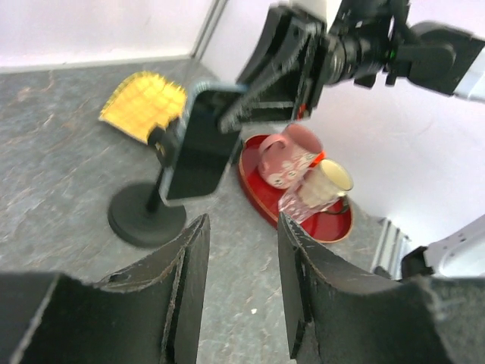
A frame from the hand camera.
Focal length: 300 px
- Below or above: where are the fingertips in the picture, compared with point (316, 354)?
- In the picture, the fingertips are above point (316, 354).
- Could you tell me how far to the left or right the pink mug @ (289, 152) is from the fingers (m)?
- Best guess: 0.083 metres to the right.
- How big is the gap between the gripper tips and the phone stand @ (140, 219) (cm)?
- Looks like 31.1 centimetres.
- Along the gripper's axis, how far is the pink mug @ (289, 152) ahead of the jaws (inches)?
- Something like 13.0 inches.
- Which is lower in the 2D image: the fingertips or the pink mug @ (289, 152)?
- In the 2D image, the fingertips appear lower than the pink mug @ (289, 152).
